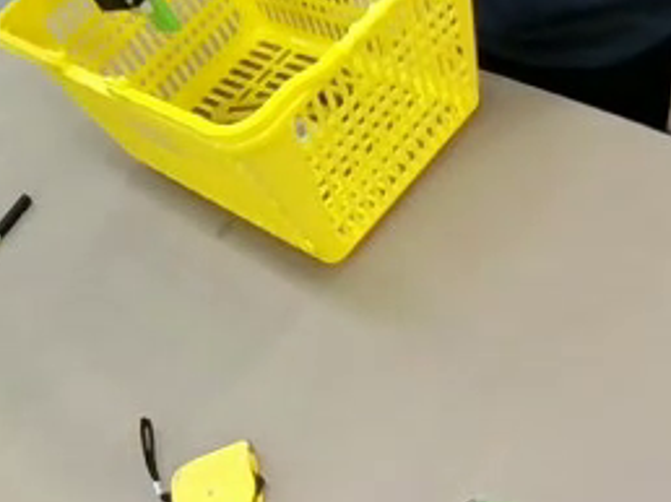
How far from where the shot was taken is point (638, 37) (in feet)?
2.849

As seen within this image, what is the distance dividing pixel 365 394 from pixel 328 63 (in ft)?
0.734

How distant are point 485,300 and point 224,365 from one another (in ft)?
0.644

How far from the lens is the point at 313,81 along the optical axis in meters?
0.557

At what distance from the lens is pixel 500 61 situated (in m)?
0.956

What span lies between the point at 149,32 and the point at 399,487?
485mm

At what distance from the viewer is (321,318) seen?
688 millimetres

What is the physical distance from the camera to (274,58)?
0.885m

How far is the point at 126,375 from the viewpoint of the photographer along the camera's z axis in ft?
2.351

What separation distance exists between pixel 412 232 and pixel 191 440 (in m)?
0.224

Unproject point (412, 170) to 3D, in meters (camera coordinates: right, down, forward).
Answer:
(0.059, -0.061, 0.712)

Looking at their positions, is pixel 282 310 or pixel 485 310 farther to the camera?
pixel 282 310

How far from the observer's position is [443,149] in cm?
74.6

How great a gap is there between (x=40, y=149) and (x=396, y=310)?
0.470m

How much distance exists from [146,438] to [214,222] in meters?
0.212

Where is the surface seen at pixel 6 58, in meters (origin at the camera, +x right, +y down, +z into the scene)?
(-0.402, -0.239, 1.093)

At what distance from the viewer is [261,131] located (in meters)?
0.556

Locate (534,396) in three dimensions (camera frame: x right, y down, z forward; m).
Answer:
(0.129, 0.093, 0.593)

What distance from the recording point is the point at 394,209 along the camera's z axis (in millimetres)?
729
